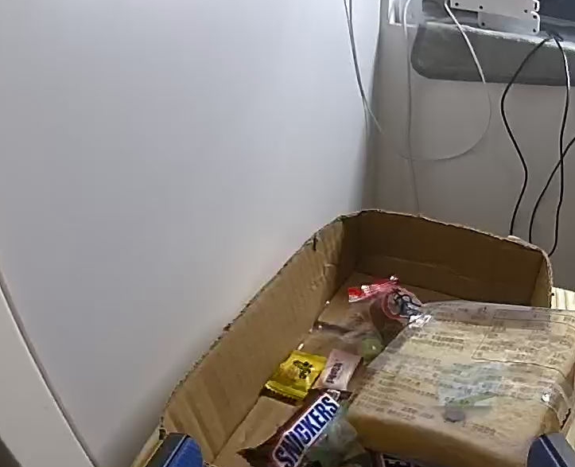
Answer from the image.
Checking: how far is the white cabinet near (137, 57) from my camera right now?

9.6 in

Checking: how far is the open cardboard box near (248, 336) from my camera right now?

11.4 in

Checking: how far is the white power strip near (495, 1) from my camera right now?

24.6 in

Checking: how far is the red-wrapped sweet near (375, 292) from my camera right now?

13.4 in

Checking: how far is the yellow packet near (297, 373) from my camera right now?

12.0 in

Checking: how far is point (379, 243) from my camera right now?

16.0 in

